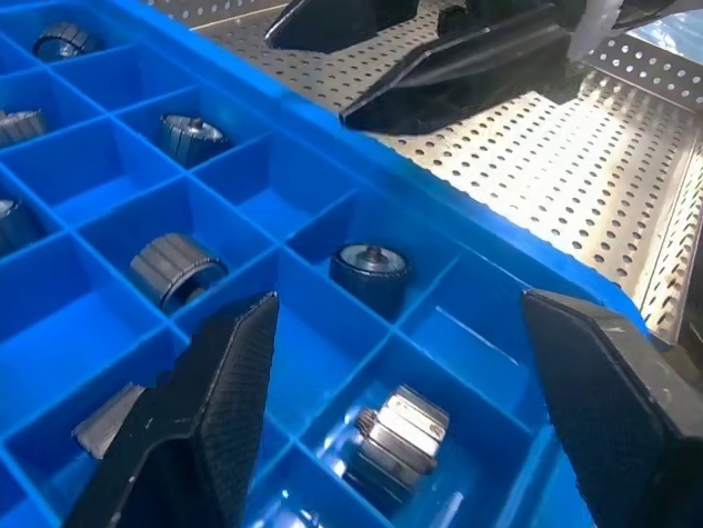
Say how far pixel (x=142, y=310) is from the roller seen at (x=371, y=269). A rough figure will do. approximately 9 cm
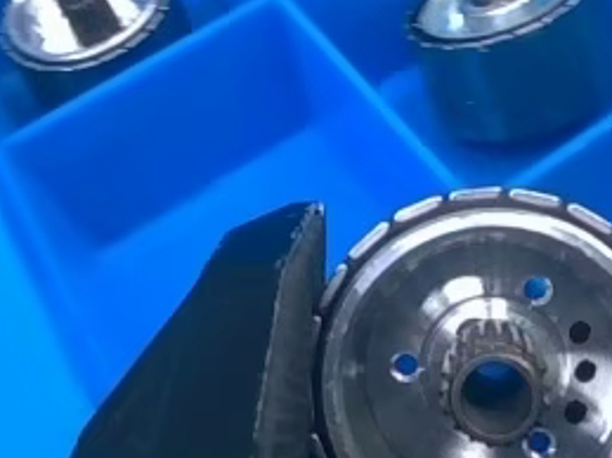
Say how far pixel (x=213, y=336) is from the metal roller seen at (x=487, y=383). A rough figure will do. approximately 3 cm
